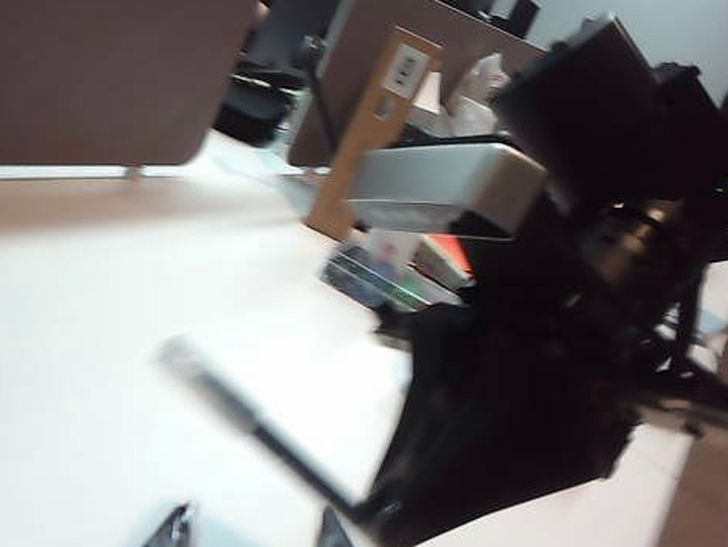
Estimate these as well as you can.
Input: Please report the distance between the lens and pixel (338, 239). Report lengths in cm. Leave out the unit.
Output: 101.2
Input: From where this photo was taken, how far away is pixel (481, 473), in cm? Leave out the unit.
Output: 24.5
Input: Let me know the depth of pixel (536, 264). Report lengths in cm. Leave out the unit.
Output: 26.4
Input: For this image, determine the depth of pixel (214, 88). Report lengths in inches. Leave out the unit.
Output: 35.6
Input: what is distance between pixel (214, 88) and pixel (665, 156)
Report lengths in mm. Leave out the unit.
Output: 716
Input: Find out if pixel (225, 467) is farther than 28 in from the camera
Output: No
